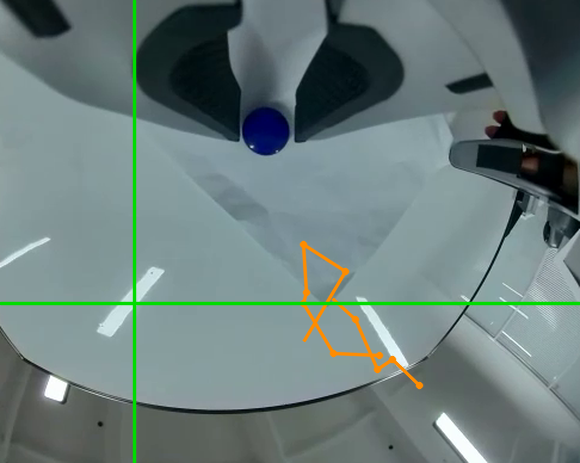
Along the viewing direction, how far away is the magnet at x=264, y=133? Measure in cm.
10.0 centimetres
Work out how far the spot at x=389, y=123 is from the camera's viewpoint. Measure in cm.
13.1 centimetres
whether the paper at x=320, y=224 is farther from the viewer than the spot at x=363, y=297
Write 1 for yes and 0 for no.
0
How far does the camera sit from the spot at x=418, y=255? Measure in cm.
20.6 centimetres
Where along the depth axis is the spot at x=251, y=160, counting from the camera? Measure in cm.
11.1 centimetres
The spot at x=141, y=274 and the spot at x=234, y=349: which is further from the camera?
the spot at x=234, y=349
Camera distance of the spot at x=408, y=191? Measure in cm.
16.0 centimetres
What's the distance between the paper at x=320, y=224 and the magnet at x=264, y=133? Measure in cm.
8.1 centimetres
